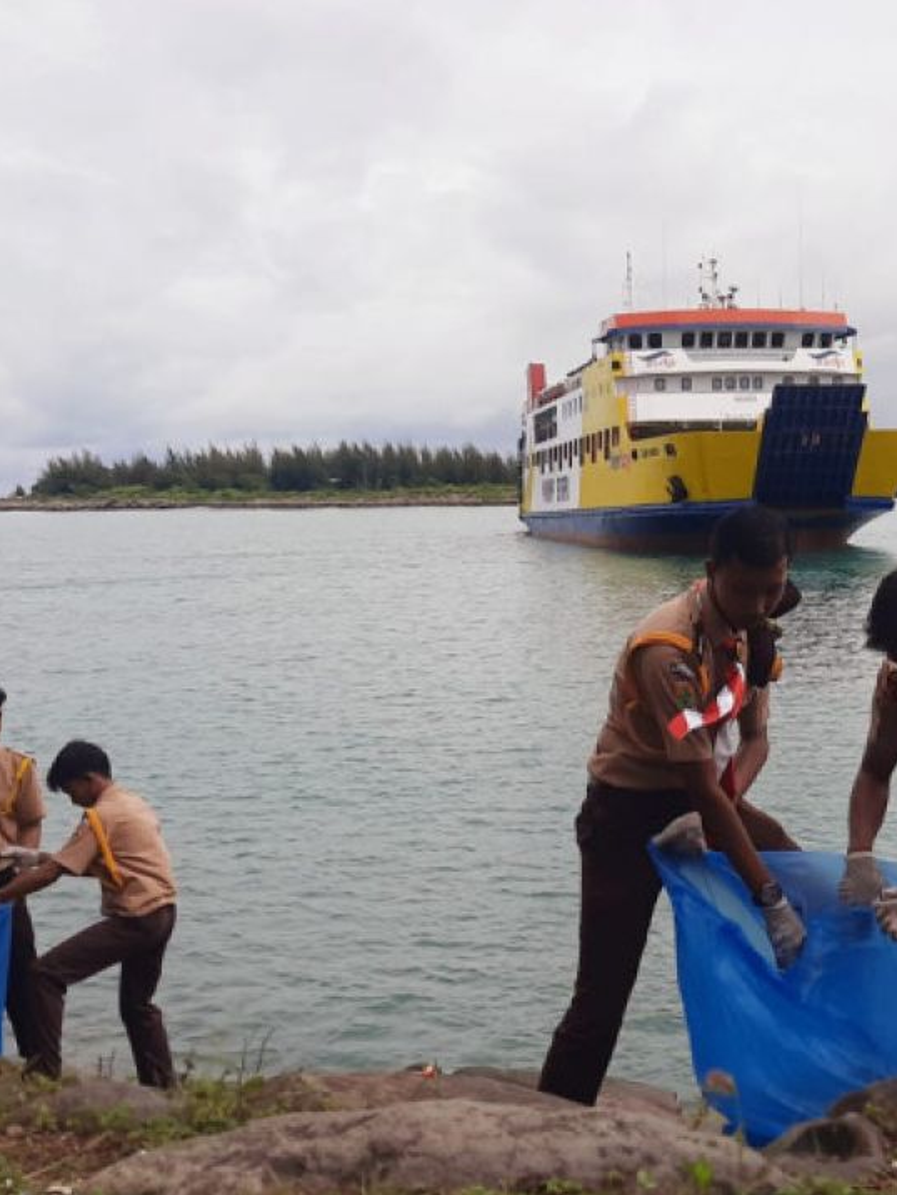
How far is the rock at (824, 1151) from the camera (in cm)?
315.6
